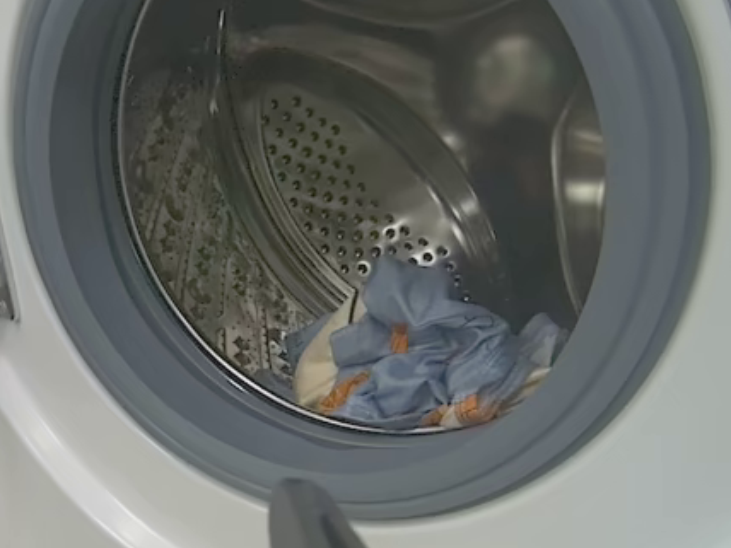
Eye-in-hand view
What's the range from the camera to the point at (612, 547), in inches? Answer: Roughly 15.4in from the viewpoint.
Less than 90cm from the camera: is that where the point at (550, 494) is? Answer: Yep
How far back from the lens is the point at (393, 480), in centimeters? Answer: Roughly 42.4cm.
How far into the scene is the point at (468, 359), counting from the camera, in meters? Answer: That's 0.499m.
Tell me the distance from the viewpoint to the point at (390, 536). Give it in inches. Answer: Maybe 17.2in.
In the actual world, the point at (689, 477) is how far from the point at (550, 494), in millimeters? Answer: Estimated: 53mm.
